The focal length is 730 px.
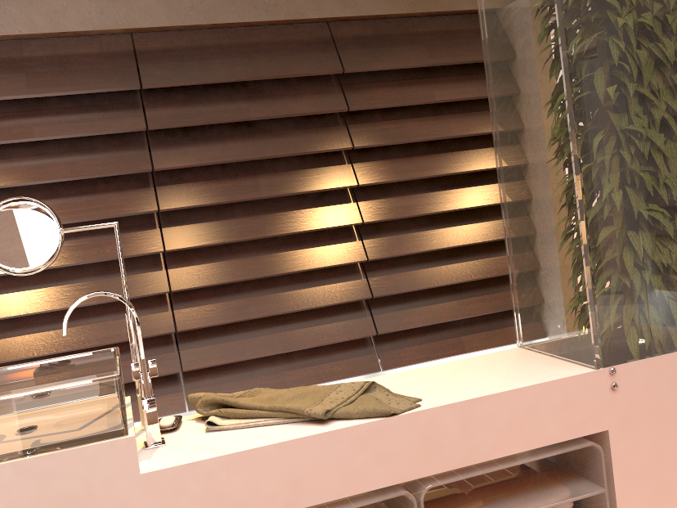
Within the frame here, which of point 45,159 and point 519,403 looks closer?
point 519,403

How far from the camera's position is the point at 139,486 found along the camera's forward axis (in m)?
1.44

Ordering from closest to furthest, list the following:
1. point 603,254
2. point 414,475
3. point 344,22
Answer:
point 414,475, point 603,254, point 344,22

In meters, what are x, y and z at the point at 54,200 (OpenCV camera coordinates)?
(-1.28, -0.24, 3.25)

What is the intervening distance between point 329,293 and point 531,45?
79.7 inches

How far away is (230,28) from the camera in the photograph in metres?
3.55

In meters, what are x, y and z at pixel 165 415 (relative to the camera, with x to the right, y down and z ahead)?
(-0.80, 0.75, 3.38)

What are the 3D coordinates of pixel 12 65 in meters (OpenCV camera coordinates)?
(-1.45, -0.84, 3.20)

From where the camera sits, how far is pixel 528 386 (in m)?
1.70

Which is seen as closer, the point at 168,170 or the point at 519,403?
the point at 519,403

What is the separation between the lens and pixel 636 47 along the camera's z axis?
69.2 inches

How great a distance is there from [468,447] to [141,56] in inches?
98.3

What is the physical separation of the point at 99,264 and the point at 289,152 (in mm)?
1035

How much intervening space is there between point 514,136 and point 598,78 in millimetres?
277

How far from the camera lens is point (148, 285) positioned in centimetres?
335

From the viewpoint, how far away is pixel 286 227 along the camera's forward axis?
3.53 m

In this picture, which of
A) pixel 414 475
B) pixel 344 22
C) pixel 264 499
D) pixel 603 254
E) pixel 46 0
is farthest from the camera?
pixel 344 22

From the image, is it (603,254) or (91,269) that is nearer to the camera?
(603,254)

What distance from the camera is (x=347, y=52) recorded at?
143 inches

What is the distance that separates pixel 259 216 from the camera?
139 inches

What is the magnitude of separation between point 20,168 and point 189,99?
0.82 metres

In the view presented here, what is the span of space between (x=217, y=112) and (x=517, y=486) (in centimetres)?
225

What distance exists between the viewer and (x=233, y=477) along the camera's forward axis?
1500 millimetres
